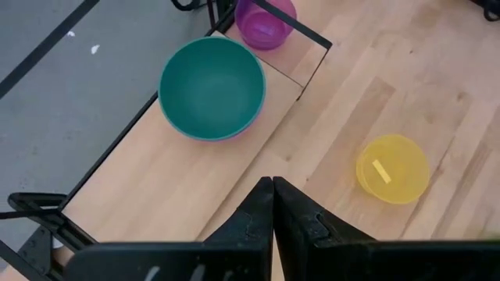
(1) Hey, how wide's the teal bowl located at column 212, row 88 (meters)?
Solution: 0.154 m or so.
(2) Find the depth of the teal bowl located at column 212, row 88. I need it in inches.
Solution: 16.0 in from the camera.
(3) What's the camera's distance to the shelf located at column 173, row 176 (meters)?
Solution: 0.411 m from the camera.
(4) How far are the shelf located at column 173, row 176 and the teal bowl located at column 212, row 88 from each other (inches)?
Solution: 6.1 in
